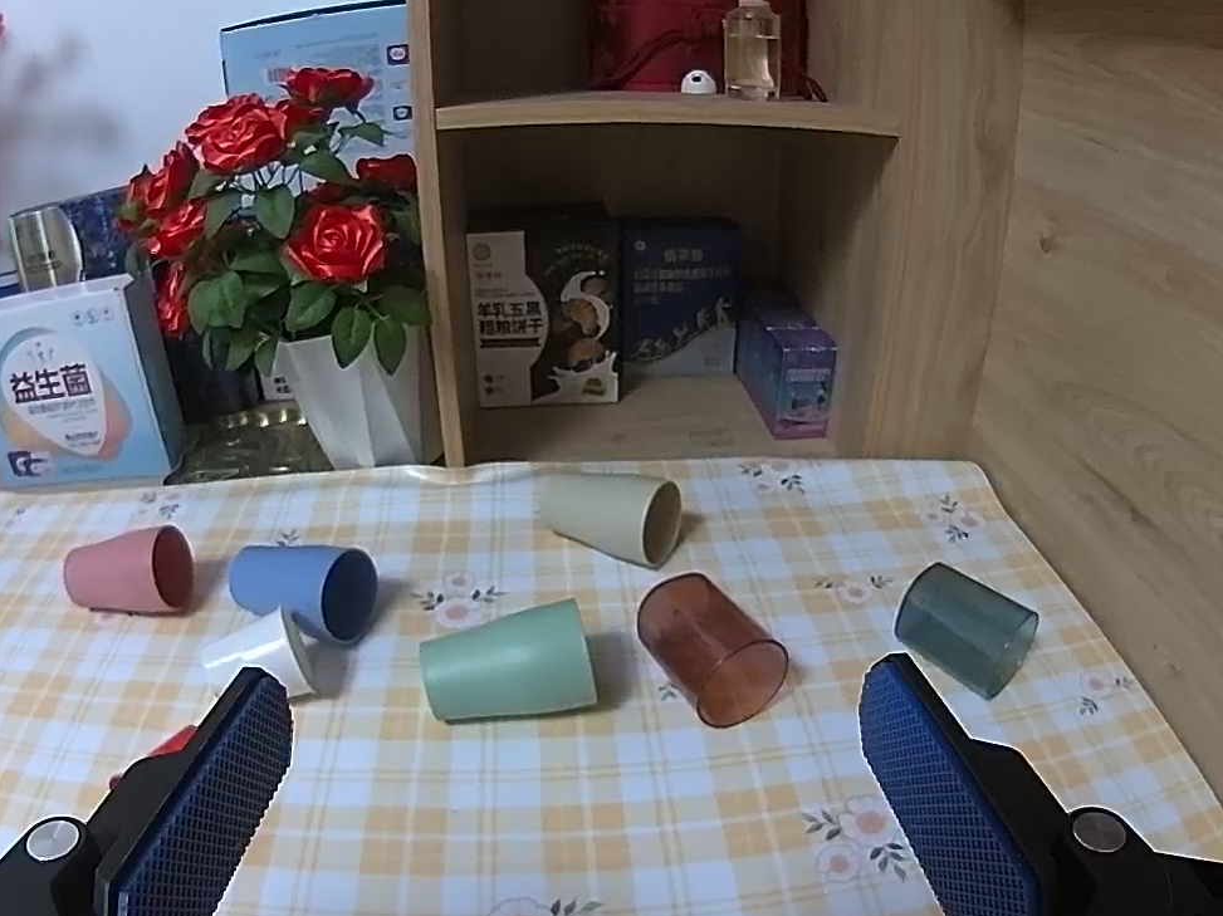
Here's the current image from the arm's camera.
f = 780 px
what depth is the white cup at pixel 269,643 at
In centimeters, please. Looks like 47.4cm.
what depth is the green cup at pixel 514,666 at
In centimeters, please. Looks like 46.5cm.
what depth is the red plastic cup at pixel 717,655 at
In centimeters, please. Looks like 45.4cm.
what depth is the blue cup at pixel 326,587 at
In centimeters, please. Looks like 54.8cm.
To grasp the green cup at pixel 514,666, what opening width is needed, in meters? About 0.063m.
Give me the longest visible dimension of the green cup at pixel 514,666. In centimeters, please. It comes to about 10.4cm.
